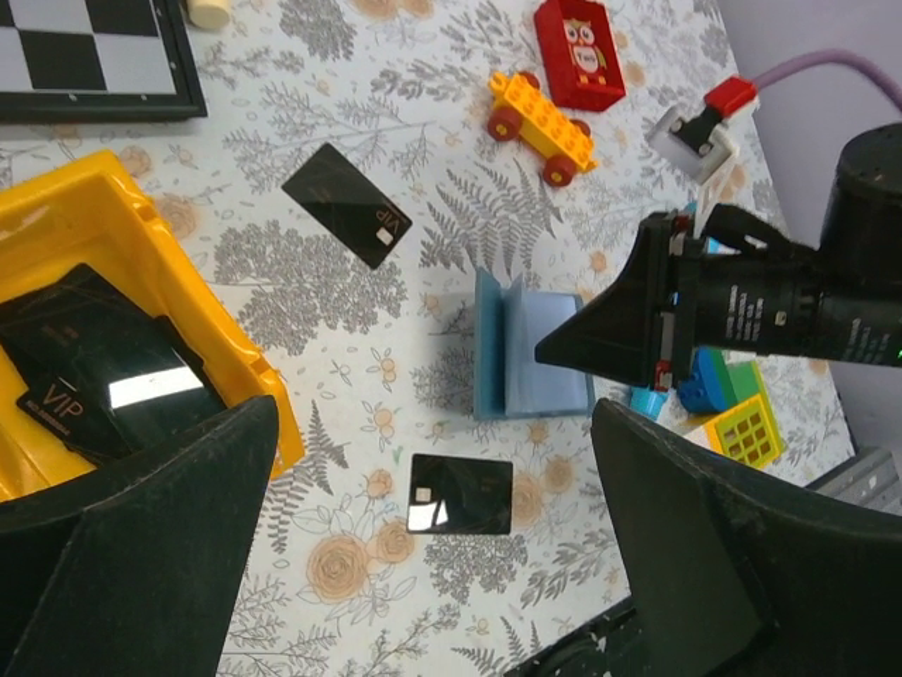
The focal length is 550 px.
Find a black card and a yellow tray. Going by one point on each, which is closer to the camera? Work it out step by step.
Black card: pixel (327, 186), depth ≈ 38.9 cm
Yellow tray: pixel (82, 212), depth ≈ 27.0 cm
Compare the depths: 27.0 < 38.9
Answer: yellow tray
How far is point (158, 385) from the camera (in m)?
0.307
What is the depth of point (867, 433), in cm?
69.8
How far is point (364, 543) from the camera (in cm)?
35.6
